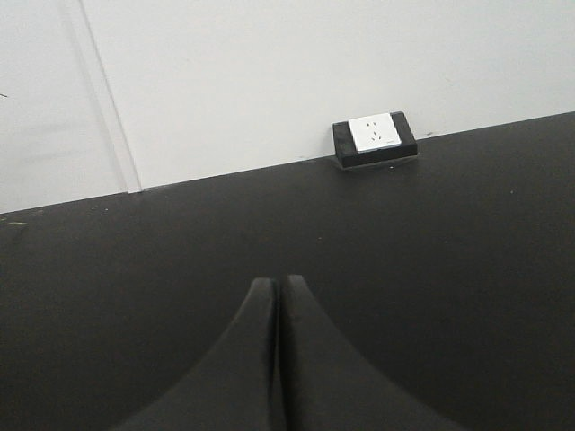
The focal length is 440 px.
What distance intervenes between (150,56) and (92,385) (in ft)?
1.990

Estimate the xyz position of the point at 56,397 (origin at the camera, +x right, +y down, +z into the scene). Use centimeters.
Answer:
(-20.4, 18.7, 41.4)

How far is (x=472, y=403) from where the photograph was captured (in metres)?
0.344

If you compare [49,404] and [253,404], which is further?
[49,404]

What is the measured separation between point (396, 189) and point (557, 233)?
0.242m

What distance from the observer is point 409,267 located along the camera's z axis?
1.708 feet

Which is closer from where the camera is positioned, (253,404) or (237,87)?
(253,404)

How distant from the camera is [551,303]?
428 millimetres

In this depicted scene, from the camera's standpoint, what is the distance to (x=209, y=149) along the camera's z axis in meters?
0.914

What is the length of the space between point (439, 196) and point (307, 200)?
0.672 feet

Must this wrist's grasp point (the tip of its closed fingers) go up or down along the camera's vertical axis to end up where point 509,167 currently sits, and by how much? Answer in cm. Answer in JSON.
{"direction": "up", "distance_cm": 7.5}

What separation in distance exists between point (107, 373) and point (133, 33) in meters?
0.614

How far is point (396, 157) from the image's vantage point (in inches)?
33.22

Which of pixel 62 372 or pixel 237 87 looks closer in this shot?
pixel 62 372

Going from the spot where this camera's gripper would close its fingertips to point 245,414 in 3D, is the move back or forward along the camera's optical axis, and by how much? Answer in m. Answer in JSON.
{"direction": "back", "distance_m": 0.060}

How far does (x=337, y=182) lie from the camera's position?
78.7 centimetres

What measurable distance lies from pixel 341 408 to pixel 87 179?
948 mm

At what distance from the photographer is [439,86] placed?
89.3cm

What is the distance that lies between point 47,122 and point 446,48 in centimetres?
78.3

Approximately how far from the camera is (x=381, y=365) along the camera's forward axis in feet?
1.287

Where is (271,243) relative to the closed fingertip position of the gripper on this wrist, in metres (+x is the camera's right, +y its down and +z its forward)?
(-0.008, 0.038, 0.506)

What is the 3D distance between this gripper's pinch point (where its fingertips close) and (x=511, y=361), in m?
0.338

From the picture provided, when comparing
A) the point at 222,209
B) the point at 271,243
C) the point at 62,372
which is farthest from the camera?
the point at 222,209

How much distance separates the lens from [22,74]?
0.830 m

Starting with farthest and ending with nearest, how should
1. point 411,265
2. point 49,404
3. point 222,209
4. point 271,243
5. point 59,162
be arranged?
1. point 59,162
2. point 222,209
3. point 271,243
4. point 411,265
5. point 49,404

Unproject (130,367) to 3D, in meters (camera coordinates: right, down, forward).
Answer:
(-0.143, 0.169, 0.438)

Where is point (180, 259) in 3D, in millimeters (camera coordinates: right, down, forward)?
(-137, 90, 627)
